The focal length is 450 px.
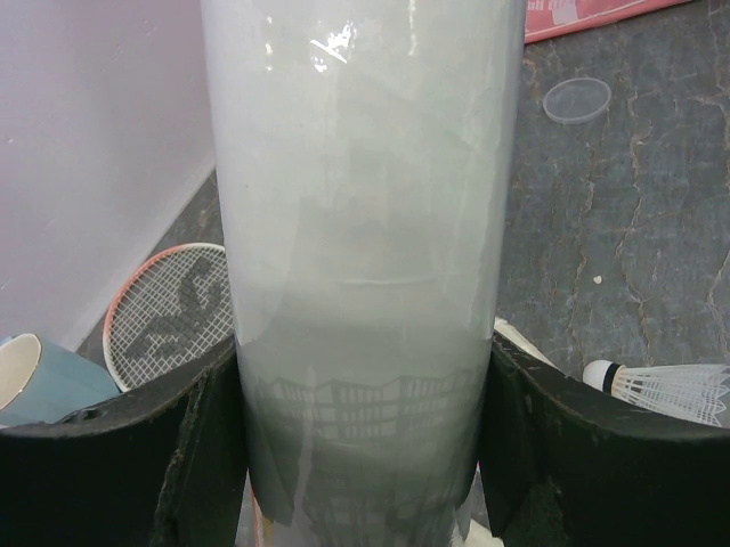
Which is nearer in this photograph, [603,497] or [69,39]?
[603,497]

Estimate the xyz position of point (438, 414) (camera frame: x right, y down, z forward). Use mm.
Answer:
(14, 30, 95)

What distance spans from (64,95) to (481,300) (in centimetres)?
61.8

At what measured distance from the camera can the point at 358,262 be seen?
0.08 meters

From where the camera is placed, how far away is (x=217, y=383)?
0.10 metres

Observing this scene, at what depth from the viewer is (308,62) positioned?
2.91 inches

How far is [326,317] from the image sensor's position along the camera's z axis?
0.09m

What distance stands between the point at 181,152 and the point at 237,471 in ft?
2.13

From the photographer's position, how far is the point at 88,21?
0.53 meters

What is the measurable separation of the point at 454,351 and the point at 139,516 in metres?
0.06

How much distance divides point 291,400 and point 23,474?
0.05m

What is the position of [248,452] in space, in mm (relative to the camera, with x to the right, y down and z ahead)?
(-31, 44, 111)

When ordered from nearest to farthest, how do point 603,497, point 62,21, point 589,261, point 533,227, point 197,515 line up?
point 603,497 < point 197,515 < point 589,261 < point 533,227 < point 62,21

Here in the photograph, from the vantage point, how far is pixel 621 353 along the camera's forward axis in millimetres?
330

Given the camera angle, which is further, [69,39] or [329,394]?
[69,39]

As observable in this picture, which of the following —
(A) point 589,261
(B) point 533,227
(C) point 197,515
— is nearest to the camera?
(C) point 197,515

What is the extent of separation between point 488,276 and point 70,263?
0.63 meters

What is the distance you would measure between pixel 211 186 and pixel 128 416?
0.63 metres

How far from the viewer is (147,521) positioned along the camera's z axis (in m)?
0.07

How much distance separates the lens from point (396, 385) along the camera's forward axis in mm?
90

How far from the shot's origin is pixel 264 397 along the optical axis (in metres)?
0.10

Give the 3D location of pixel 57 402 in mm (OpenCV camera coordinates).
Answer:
(-296, 120, 416)

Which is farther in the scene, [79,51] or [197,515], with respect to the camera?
[79,51]
